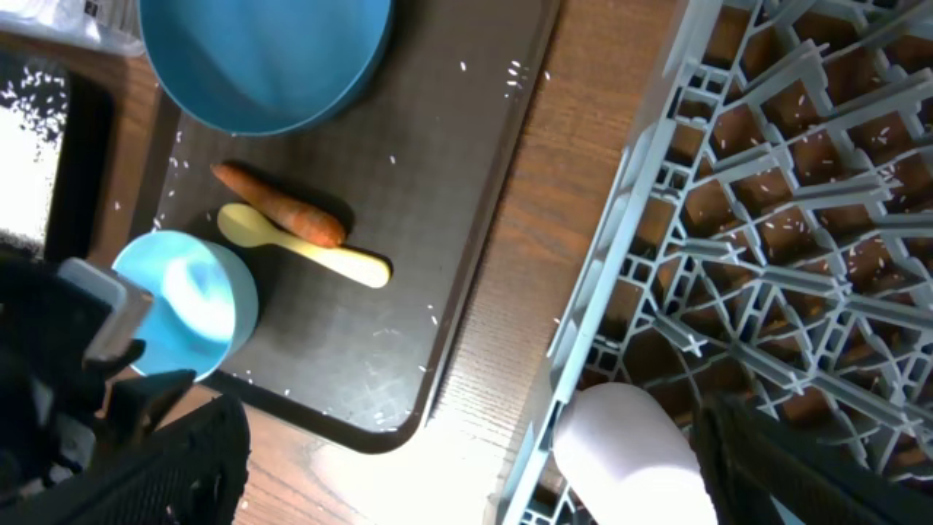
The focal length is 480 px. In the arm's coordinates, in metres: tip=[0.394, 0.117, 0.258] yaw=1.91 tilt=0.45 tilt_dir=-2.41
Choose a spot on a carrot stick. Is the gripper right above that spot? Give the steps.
Carrot stick: pixel (299, 218)
Spot straight below the gripper: (528, 302)
Error right in the picture: about -0.170 m
Error up in the picture: about 0.062 m
Picture right, in the arm's axes = (cos(yaw), sin(yaw)) = (cos(1.91), sin(1.91)) = (-0.333, 0.943)
Picture up, in the arm's axes = (-sin(yaw), cos(yaw)) = (-0.943, -0.333)
Move = error right * picture right + error up * picture up = -0.170 * (-0.333, 0.943) + 0.062 * (-0.943, -0.333) = (-0.002, -0.181) m
Goal = tip + move = (0.394, 0.117) + (-0.002, -0.181) = (0.392, -0.064) m
Distance to move = sqrt((-0.002)^2 + (-0.181)^2) = 0.181 m
Lined up (within 0.02 m)? 0.181 >= 0.02, so no
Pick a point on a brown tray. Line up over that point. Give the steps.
Brown tray: pixel (400, 166)
Spot straight below the gripper: (528, 302)
Error right in the picture: about -0.098 m
Error up in the picture: about 0.103 m
Picture right, in the arm's axes = (cos(yaw), sin(yaw)) = (cos(1.91), sin(1.91)) = (-0.333, 0.943)
Picture up, in the arm's axes = (-sin(yaw), cos(yaw)) = (-0.943, -0.333)
Move = error right * picture right + error up * picture up = -0.098 * (-0.333, 0.943) + 0.103 * (-0.943, -0.333) = (-0.064, -0.127) m
Goal = tip + move = (0.394, 0.117) + (-0.064, -0.127) = (0.330, -0.010) m
Distance to move = sqrt((-0.064)^2 + (-0.127)^2) = 0.142 m
Lined up to begin with (within 0.02 m)? 0.142 >= 0.02, so no
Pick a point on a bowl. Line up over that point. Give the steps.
Bowl: pixel (264, 63)
Spot straight below the gripper: (528, 302)
Error right in the picture: about -0.210 m
Error up in the picture: about 0.189 m
Picture right, in the arm's axes = (cos(yaw), sin(yaw)) = (cos(1.91), sin(1.91)) = (-0.333, 0.943)
Picture up, in the arm's axes = (-sin(yaw), cos(yaw)) = (-0.943, -0.333)
Move = error right * picture right + error up * picture up = -0.210 * (-0.333, 0.943) + 0.189 * (-0.943, -0.333) = (-0.108, -0.261) m
Goal = tip + move = (0.394, 0.117) + (-0.108, -0.261) = (0.286, -0.144) m
Distance to move = sqrt((-0.108)^2 + (-0.261)^2) = 0.282 m
Lined up to begin with (within 0.02 m)? 0.282 >= 0.02, so no
